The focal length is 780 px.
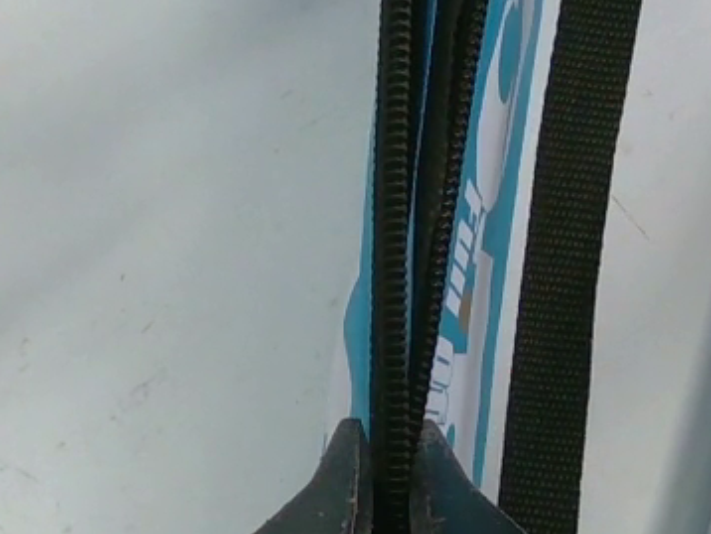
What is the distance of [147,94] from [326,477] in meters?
0.217

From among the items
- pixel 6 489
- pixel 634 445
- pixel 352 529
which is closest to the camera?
pixel 352 529

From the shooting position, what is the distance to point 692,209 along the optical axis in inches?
12.16

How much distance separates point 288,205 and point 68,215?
7.6 centimetres

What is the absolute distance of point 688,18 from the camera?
1.107ft

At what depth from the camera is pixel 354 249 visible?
0.937 feet

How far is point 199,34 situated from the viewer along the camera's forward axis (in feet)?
0.996

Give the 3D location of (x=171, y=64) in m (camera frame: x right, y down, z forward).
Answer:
(-0.067, -0.074, 0.298)

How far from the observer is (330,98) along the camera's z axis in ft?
0.992

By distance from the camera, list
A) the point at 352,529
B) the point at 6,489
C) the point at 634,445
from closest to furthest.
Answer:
the point at 352,529 < the point at 6,489 < the point at 634,445

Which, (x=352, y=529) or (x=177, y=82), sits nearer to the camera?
(x=352, y=529)

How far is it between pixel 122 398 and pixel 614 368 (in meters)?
0.176

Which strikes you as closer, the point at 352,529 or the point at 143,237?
the point at 352,529

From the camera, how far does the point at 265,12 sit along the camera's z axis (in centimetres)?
31.0

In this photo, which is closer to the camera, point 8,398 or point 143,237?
point 8,398

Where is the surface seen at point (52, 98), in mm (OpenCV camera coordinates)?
(-107, -59, 288)

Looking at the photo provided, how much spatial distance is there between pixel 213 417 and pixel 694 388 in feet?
0.585

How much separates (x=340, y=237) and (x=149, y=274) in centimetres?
6.8

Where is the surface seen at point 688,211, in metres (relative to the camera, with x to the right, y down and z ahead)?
(0.134, -0.022, 0.309)

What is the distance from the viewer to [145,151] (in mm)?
286

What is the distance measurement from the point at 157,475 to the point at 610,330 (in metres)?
0.171

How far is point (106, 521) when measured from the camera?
245mm

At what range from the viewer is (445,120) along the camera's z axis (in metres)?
0.122
